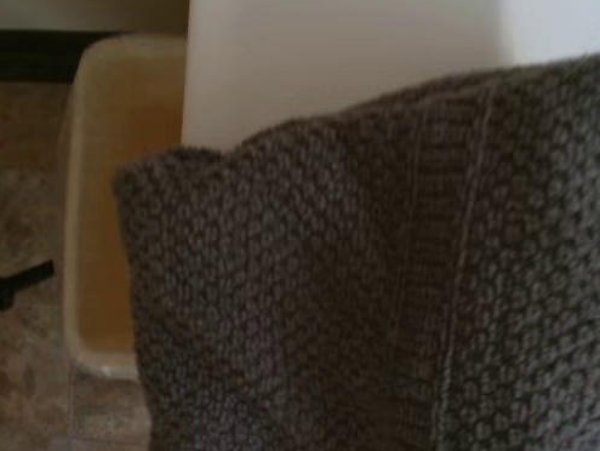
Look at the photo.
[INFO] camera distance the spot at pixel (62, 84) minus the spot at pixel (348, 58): 0.890 m
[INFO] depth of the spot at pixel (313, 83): 0.244 m
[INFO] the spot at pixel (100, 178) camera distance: 0.725 m
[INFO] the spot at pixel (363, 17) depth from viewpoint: 0.247 m
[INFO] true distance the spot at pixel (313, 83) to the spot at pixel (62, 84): 0.983 m
